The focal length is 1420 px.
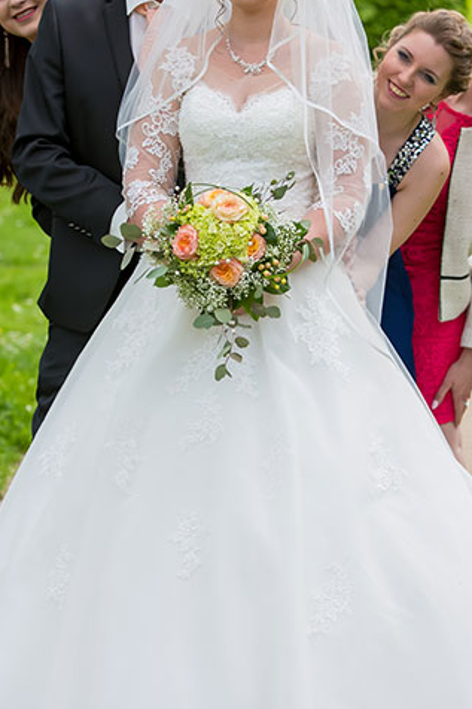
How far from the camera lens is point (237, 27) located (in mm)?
4153

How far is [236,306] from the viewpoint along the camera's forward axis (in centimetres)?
391

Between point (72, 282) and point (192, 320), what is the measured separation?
729 millimetres

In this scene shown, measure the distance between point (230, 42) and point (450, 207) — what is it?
3.28 feet

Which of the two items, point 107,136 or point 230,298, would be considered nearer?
point 230,298

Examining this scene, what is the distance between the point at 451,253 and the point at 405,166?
18.2 inches

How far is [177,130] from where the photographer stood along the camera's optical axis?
4233 millimetres

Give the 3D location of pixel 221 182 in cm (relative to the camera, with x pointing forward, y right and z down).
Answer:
(410, -4, -50)

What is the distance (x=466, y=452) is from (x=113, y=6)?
3605 mm

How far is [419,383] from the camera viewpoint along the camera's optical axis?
16.2 feet

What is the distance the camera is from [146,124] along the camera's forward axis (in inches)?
166

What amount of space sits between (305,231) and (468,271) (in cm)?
107

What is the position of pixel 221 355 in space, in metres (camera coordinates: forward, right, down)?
(3.94, -0.04, 0.00)

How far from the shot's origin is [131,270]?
4695 mm

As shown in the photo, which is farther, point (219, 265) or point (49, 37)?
point (49, 37)

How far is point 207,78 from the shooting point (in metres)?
4.17

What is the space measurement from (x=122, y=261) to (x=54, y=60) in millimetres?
686

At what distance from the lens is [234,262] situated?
12.3ft

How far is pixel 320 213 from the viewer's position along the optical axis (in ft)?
13.4

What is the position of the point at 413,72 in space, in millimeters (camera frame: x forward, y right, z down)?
(4273, 537, -855)

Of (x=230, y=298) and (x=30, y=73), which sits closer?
(x=230, y=298)
